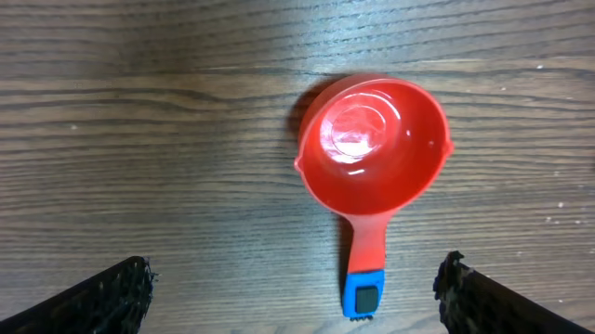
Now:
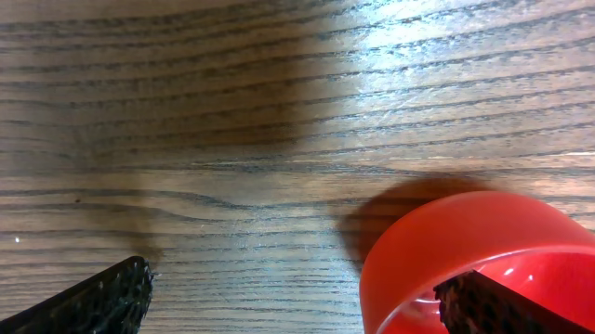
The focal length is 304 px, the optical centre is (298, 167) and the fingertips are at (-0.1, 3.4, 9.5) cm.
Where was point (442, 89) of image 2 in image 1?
[340, 19]
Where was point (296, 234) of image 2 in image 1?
[258, 120]
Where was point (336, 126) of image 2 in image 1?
[279, 43]
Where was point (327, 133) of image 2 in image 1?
[274, 47]
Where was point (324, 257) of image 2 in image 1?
[277, 138]
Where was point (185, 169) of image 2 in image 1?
[187, 73]
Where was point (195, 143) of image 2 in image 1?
[193, 55]
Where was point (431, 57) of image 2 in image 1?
out of view
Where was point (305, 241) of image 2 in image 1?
[264, 125]
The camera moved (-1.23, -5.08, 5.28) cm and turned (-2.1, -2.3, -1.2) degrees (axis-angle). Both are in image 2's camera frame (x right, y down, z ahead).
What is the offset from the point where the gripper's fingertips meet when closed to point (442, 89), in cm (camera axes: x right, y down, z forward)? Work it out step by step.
Match in image 1: (340, 19)
Lens distortion: small
Without the rotation = (340, 19) rotated by (2.1, 2.3, 1.2) degrees = (357, 5)
Shift in x = 357 - 442 = -85 px
Pixels from centre = 357 - 298 = 59 px
Depth = (focal length * move right - pixels from centre * move ahead) / shift = (304 * (-1.23) - 59 * 5.28) / (-85) = (-373.92 - 311.52) / (-85) = -685.44 / (-85) = 8.1 cm
Right of the camera = (x - centre x) * depth / focal length = (442 - 298) * 8.1 / 304 = 3.8 cm
Down from the camera = (y - centre y) * depth / focal length = (89 - 167) * 8.1 / 304 = -2.1 cm
Offset = (right, down, depth) - fingertips = (3.8, -2.1, 8.1) - (-0.1, 3.4, 9.5) = (3.9, -5.5, -1.4) cm
Between the fingers? no
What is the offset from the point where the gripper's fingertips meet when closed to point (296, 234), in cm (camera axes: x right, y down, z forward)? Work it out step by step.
Match in image 1: (258, 120)
Lens distortion: small
Without the rotation = (258, 120) rotated by (2.1, 2.3, 1.2) degrees = (271, 108)
Shift in y = 108 - 234 = -126 px
Pixels from centre = 108 - 167 = -59 px
Depth = (focal length * move down - pixels from centre * move ahead) / shift = (304 * (-5.08) - (-59) * 5.28) / (-126) = (-1544.32 - (-311.52)) / (-126) = -1232.8 / (-126) = 9.8 cm
Right of the camera = (x - centre x) * depth / focal length = (296 - 298) * 9.8 / 304 = -0.1 cm
Down from the camera = (y - centre y) * depth / focal length = (234 - 167) * 9.8 / 304 = 2.2 cm
Offset = (right, down, depth) - fingertips = (-0.1, 2.2, 9.8) - (-0.1, 3.4, 9.5) = (0.0, -1.2, 0.3) cm
Between the fingers? maybe
